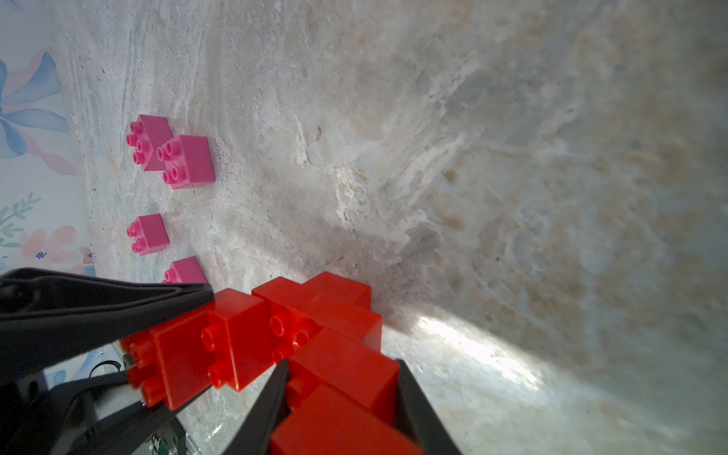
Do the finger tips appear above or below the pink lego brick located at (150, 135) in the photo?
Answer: below
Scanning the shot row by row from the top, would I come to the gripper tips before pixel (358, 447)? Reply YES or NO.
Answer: YES
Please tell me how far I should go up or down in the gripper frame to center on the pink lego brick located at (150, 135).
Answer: up by 5.8 centimeters
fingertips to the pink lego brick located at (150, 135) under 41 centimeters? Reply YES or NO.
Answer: YES
